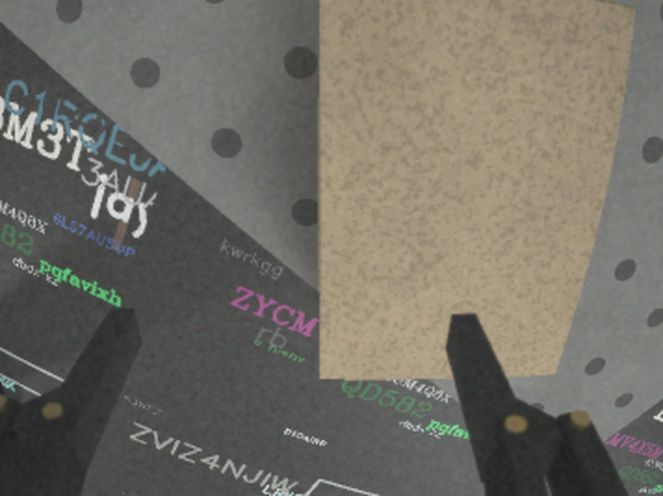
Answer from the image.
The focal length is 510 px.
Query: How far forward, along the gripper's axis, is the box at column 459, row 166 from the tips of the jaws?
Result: 48 mm.
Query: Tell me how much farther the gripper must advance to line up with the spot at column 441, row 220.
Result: 48 mm.
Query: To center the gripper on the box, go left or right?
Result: Right.
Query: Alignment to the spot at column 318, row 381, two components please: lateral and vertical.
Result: Right by 4 mm, down by 117 mm.
